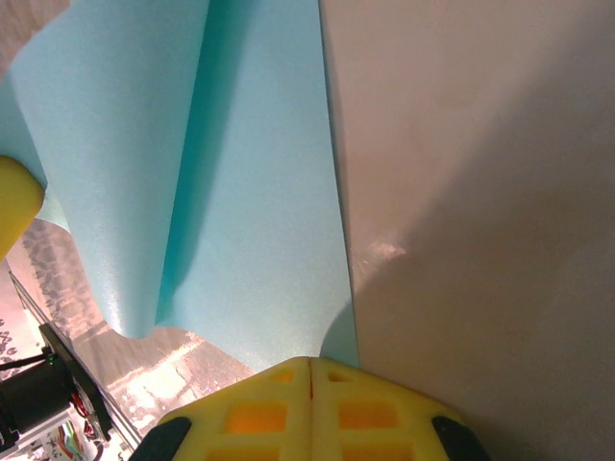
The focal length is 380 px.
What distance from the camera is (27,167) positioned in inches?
3.68

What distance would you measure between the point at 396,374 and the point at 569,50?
0.059 metres

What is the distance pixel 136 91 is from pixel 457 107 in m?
0.056

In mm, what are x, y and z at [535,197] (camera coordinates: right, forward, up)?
(28, 47, 5)

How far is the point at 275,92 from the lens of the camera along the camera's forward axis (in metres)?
0.072

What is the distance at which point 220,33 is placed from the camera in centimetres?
7.6

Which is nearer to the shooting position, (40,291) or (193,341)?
(193,341)

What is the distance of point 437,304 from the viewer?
0.204 ft

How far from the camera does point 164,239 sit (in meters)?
0.106

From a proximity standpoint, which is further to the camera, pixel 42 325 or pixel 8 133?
pixel 42 325

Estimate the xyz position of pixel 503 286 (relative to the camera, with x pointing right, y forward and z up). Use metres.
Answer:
(0.028, 0.053, -0.007)

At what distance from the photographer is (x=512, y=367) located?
0.056 metres

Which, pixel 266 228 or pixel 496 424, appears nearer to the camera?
pixel 496 424

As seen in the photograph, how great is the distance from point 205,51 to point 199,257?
0.198ft

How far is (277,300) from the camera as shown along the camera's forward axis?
95 mm

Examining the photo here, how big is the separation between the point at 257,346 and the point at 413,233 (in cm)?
6.7

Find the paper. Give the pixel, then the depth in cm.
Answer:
(260,222), 8.9 cm

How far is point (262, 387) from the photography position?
2.93 inches
